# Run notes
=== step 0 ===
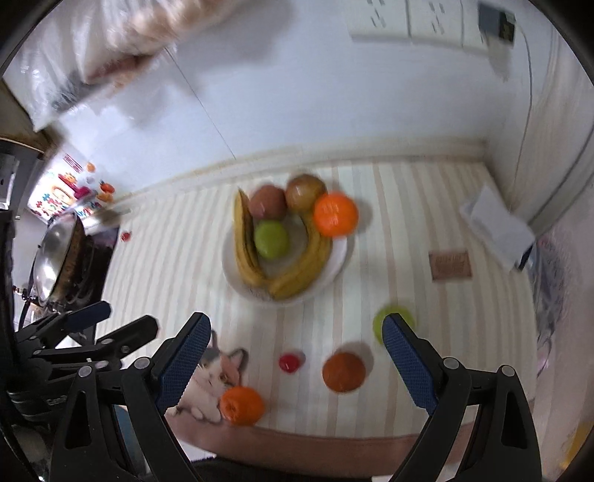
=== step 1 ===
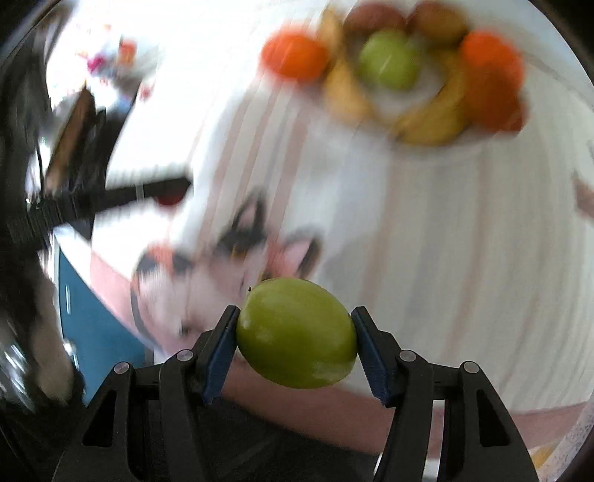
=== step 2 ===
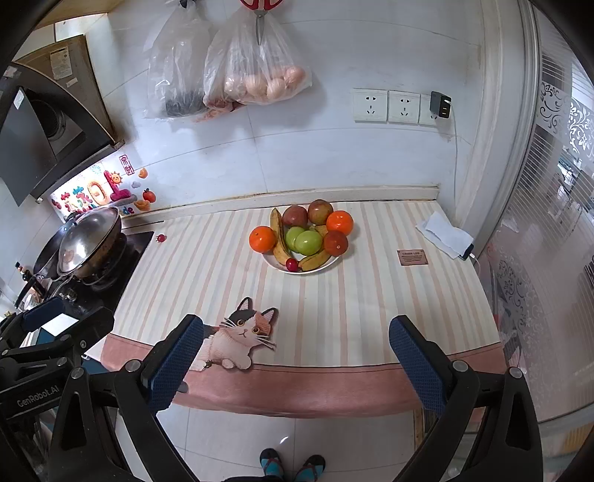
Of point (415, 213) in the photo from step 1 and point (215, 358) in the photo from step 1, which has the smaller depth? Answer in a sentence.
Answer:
Looking at point (415, 213) in the photo from step 1 and point (215, 358) in the photo from step 1, what sits nearer the lens is point (215, 358) in the photo from step 1.
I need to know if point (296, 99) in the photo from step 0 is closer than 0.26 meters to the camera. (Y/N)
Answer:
N
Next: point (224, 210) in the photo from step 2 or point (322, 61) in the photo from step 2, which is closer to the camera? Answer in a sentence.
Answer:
Looking at point (224, 210) in the photo from step 2 and point (322, 61) in the photo from step 2, the camera sits closer to point (322, 61) in the photo from step 2.
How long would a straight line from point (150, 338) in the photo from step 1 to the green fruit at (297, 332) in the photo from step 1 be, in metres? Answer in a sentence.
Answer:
The green fruit at (297, 332) in the photo from step 1 lies at a distance from point (150, 338) in the photo from step 1 of about 0.279 meters.
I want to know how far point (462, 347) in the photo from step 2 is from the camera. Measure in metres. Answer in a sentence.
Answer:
Relative to the camera, point (462, 347) in the photo from step 2 sits at a depth of 0.358 meters.
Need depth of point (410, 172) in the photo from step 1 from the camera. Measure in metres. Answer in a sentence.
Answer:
Point (410, 172) in the photo from step 1 sits 0.170 meters from the camera.
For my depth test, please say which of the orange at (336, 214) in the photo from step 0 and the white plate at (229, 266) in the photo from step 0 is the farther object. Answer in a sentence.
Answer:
Comparing the orange at (336, 214) in the photo from step 0 with the white plate at (229, 266) in the photo from step 0, the object at greater depth is the white plate.
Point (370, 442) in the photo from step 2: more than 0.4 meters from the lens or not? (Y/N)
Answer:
Y
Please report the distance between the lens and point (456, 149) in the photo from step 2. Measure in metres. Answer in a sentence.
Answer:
The camera's distance to point (456, 149) in the photo from step 2 comes out to 0.527 meters.
